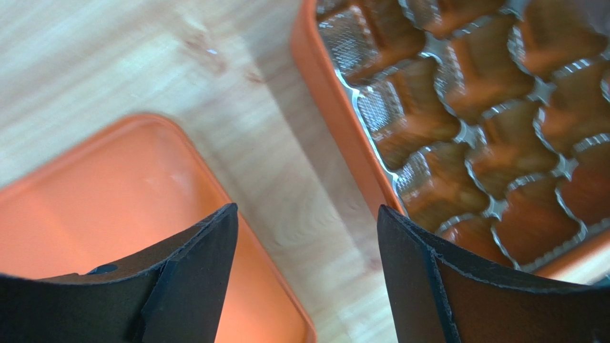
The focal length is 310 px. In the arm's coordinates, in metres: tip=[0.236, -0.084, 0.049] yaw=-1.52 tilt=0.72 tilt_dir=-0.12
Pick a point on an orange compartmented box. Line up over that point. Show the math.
Orange compartmented box: pixel (132, 181)
Where the gripper would land: (298, 193)
Offset right in the picture ≈ -0.095 m
Offset up in the picture ≈ 0.010 m
Picture right, in the arm's axes = (cos(yaw), sin(yaw)) = (cos(-1.52), sin(-1.52)) = (0.051, -0.999)
Picture up, in the arm's axes = (-sin(yaw), cos(yaw)) = (0.999, 0.051)
Move = offset right × picture right + offset up × picture up = -0.095 × (0.051, -0.999) + 0.010 × (0.999, 0.051) = (0.005, 0.095) m
New position = tip + move = (0.236, -0.084) + (0.005, 0.095) = (0.241, 0.011) m
Distance to move = √(0.005² + 0.095²) = 0.095 m
Lined up to begin with (within 0.02 m)? 0.095 ≥ 0.02, so no
